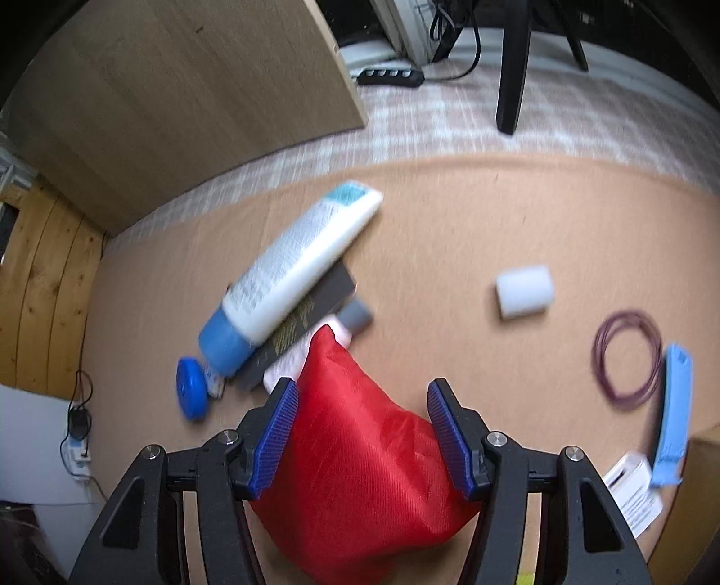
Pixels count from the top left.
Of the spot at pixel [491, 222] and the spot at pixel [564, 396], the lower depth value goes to the spot at pixel [564, 396].
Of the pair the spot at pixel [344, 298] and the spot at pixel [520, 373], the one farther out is the spot at pixel [344, 298].
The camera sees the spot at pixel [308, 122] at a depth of 196 millimetres.
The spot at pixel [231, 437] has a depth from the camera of 72 millimetres.
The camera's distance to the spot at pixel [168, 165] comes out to 238 millimetres.
